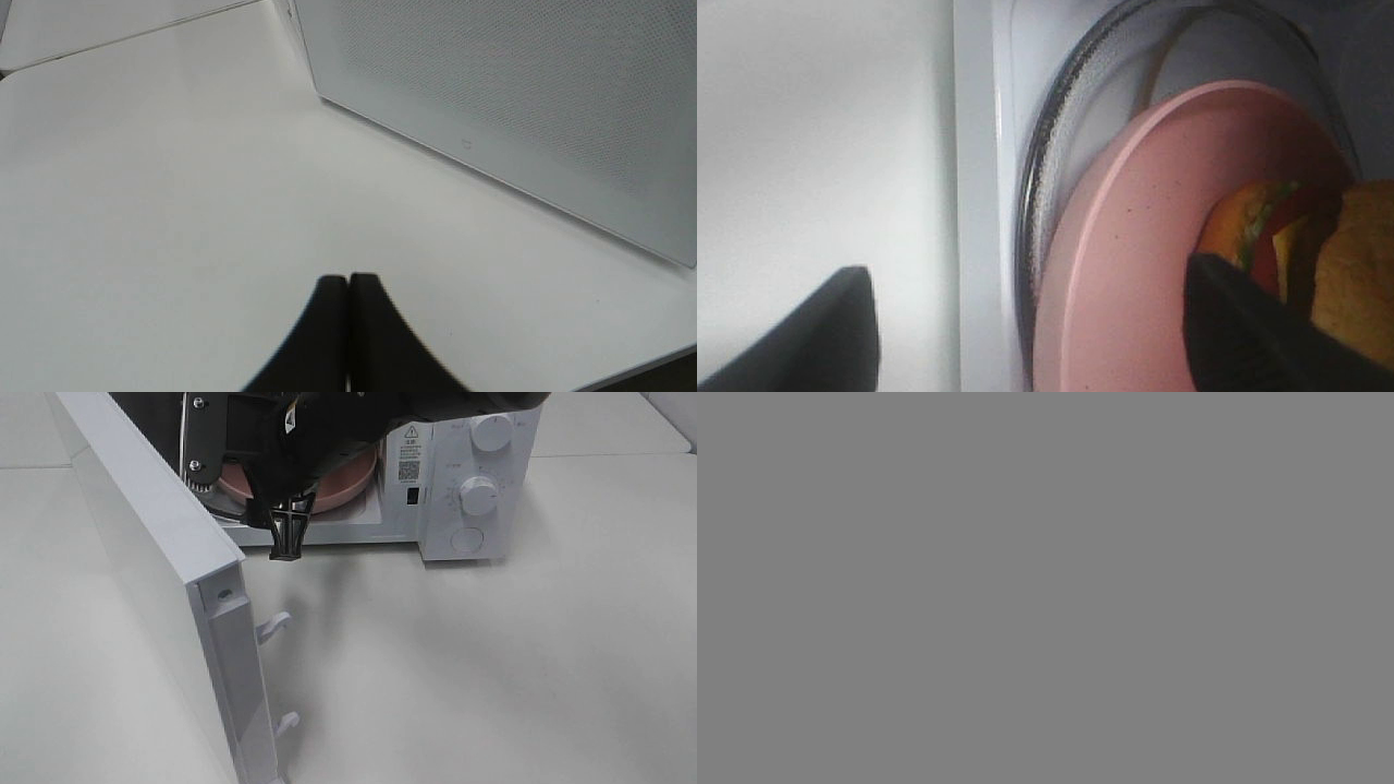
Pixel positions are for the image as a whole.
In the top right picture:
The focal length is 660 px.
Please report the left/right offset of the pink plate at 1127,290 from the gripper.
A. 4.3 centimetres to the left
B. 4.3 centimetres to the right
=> B
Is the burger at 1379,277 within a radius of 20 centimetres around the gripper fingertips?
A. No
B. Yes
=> B
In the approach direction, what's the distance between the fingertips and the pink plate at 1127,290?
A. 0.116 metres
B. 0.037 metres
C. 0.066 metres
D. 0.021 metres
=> A
